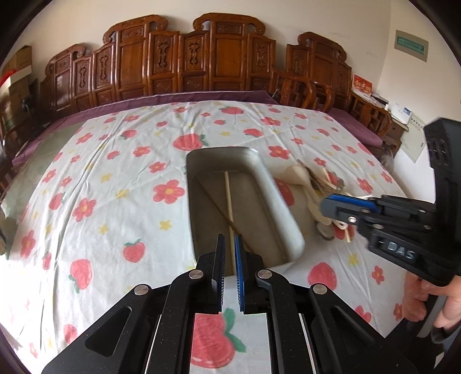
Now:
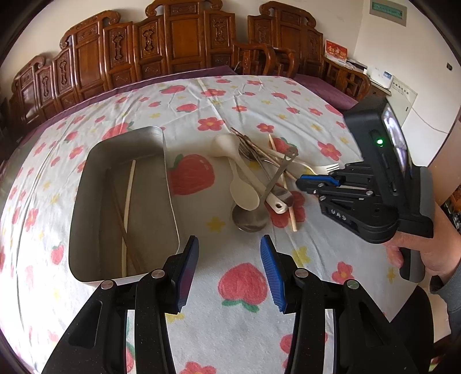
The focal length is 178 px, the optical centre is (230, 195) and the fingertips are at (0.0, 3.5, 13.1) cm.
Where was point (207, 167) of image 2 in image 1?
[286, 189]
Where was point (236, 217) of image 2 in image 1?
[316, 229]
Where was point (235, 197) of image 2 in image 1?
[317, 216]
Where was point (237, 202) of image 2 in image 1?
[319, 219]
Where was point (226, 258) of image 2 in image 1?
[310, 258]
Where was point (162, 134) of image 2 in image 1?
[257, 156]
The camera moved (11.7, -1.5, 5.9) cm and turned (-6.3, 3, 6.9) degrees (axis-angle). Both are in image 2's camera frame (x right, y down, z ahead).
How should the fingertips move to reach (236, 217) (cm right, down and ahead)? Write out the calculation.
Same point in image 1: (316, 229)
Lens distortion: too large to triangulate
Estimated depth ≈ 19.9 cm
Right of the camera = (x − centre x) × depth / focal length = (236 − 230) × 19.9 / 178 = 0.7 cm
Down from the camera = (y − centre y) × depth / focal length = (217 − 195) × 19.9 / 178 = 2.5 cm
Offset = (right, down, depth) − fingertips = (0.7, 2.5, 19.9) − (0.0, 3.5, 13.1) = (0.7, -1.0, 6.8) cm
Would closing now pinch that exact spot? no
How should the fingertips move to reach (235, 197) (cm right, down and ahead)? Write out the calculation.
Same point in image 1: (317, 216)
Lens distortion: too large to triangulate
Estimated depth ≈ 21.0 cm
Right of the camera = (x − centre x) × depth / focal length = (235 − 230) × 21.0 / 178 = 0.6 cm
Down from the camera = (y − centre y) × depth / focal length = (197 − 195) × 21.0 / 178 = 0.2 cm
Offset = (right, down, depth) − fingertips = (0.6, 0.2, 21.0) − (0.0, 3.5, 13.1) = (0.6, -3.3, 7.9) cm
Would closing now pinch that exact spot? no
